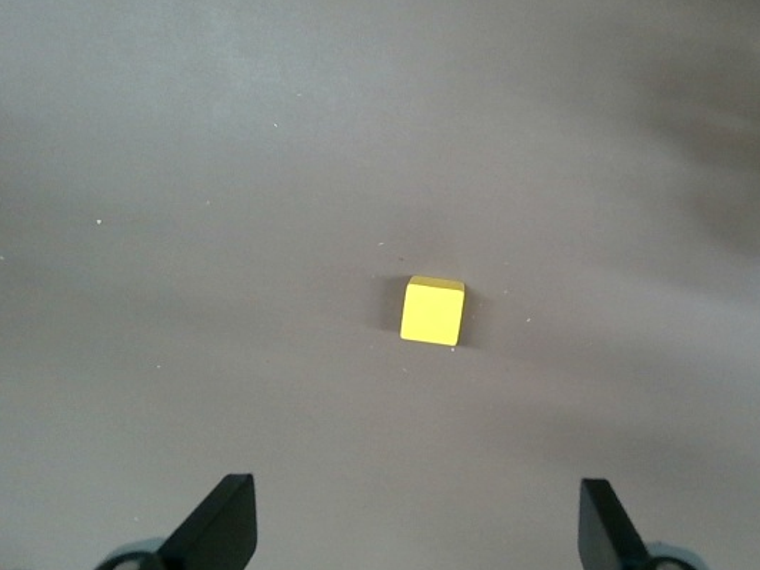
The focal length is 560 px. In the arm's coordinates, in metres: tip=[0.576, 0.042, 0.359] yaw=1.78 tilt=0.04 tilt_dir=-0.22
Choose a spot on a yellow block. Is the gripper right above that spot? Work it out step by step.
Yellow block: at (432, 316)
Going straight down, the gripper lands at: (449, 301)
Error right in the image: about -0.016 m
Error up in the image: about -0.013 m
Image right, in the arm's axes = (cos(yaw), sin(yaw)) = (cos(1.78), sin(1.78)) = (-0.208, 0.978)
Image up, in the arm's axes = (-sin(yaw), cos(yaw)) = (-0.978, -0.208)
Move = error right * image right + error up * image up = -0.016 * (-0.208, 0.978) + (-0.013) * (-0.978, -0.208) = (0.016, -0.013) m
Goal = tip + move = (0.576, 0.042) + (0.016, -0.013) = (0.592, 0.029) m
Length of the move = sqrt(0.016^2 + (-0.013)^2) = 0.021 m
Lined up (within 0.02 m)? 0.021 >= 0.02, so no
